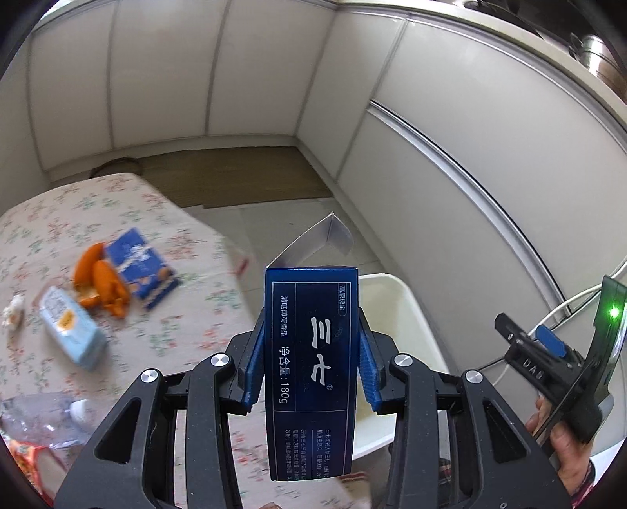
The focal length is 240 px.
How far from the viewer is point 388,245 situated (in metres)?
0.657

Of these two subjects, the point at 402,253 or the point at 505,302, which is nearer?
the point at 505,302

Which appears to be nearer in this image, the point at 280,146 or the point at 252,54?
the point at 252,54

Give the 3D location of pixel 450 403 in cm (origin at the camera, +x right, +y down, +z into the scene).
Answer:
(4.6, 5.0, 6.1)

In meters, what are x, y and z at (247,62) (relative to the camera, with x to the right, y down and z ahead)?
(-0.236, -0.699, 0.640)

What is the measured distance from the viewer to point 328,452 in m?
0.081

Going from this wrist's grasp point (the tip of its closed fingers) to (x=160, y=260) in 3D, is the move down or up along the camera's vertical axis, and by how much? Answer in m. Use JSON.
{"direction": "up", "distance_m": 0.030}

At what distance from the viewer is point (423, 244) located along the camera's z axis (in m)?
0.546

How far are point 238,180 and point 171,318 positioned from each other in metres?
0.692

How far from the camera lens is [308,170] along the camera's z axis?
0.984 metres

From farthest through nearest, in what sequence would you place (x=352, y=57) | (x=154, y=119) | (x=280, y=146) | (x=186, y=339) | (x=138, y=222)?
1. (x=280, y=146)
2. (x=154, y=119)
3. (x=352, y=57)
4. (x=138, y=222)
5. (x=186, y=339)

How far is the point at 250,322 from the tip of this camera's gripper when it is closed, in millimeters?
155

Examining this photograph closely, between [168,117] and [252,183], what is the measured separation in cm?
43.6

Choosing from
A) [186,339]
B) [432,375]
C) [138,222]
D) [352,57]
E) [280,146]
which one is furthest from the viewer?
[280,146]

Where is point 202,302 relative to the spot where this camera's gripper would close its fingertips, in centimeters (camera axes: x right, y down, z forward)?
(-12.7, 1.7, 12.4)

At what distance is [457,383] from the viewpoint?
66 millimetres

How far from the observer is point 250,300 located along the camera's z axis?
0.558 m

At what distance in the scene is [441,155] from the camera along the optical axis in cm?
44.3

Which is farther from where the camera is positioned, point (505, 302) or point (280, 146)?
point (280, 146)

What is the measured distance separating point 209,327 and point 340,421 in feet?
0.650

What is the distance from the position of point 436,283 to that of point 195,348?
524 mm

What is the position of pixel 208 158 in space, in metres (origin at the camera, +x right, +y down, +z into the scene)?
(-0.423, -0.394, 0.853)

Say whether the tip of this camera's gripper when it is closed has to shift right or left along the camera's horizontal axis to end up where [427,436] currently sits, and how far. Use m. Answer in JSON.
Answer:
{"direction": "right", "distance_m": 0.029}

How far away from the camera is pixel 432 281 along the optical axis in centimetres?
53.7

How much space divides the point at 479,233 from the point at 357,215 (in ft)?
1.494

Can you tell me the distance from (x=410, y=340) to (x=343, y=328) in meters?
0.297

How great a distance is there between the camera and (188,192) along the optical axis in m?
0.713
